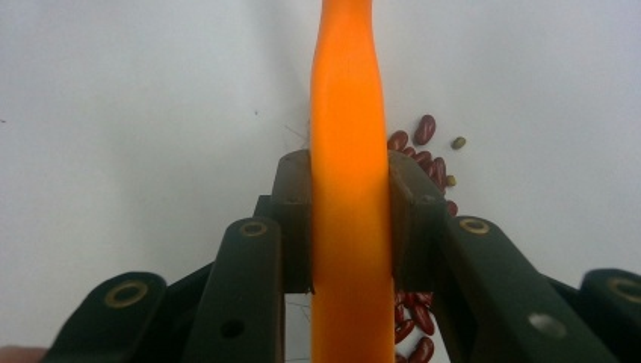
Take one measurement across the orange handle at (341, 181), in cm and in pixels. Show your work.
Physical size ~ 2.0 cm
Edges: (312, 181), (387, 181)
Apparent size = 387 - 312 = 75 px
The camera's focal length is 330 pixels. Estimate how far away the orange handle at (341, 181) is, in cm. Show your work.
Distance = focal length * physical size / apparent size = 330 * 2.0 / 75 = 8.8 cm
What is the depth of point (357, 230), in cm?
8.5
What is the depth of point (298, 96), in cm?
17.0
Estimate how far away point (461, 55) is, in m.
0.17
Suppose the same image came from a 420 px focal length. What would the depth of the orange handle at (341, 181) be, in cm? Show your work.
Distance = focal length * physical size / apparent size = 420 * 2.0 / 75 = 11.2 cm
